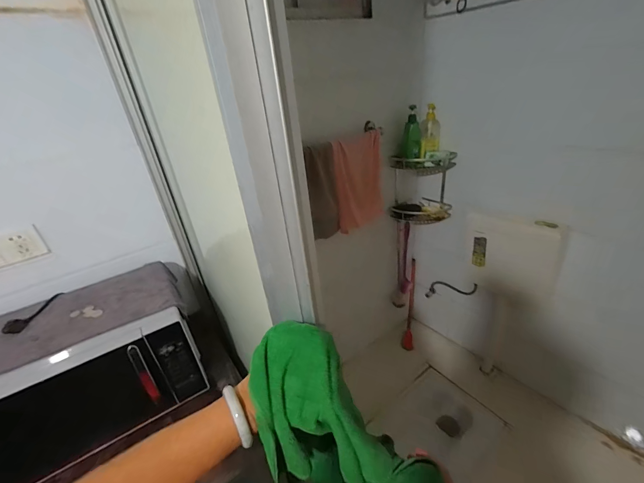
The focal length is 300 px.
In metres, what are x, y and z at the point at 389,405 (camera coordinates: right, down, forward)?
(0.381, 0.926, 1.721)

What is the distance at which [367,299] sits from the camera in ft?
5.844

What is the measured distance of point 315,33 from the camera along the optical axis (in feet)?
3.794

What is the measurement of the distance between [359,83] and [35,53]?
1.060 m

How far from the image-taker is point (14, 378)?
576 millimetres

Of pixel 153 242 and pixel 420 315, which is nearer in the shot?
pixel 153 242

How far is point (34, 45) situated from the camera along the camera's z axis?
2.318ft

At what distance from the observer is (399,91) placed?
136.4 cm

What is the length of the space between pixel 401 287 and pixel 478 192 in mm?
687

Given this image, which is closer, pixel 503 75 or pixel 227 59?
pixel 227 59

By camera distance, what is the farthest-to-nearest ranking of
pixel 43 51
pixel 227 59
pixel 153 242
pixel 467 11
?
1. pixel 467 11
2. pixel 153 242
3. pixel 43 51
4. pixel 227 59

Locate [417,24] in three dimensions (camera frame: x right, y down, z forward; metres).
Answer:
(0.387, -0.880, 1.237)

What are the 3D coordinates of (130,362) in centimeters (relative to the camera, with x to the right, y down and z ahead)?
(-40.1, 25.4, 63.9)

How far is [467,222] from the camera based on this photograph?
147.8 centimetres

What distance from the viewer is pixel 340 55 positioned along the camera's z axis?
124.1 centimetres

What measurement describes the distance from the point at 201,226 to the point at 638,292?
5.575ft

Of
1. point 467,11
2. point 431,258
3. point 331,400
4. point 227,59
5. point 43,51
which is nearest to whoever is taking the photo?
point 227,59

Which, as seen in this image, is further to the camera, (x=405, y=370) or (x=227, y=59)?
(x=405, y=370)

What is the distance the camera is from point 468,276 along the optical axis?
1574mm

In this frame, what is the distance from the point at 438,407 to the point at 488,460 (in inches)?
11.32

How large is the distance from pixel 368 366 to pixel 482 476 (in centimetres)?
70.0

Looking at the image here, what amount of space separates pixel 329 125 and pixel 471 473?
174.3 centimetres

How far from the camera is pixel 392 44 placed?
4.131ft
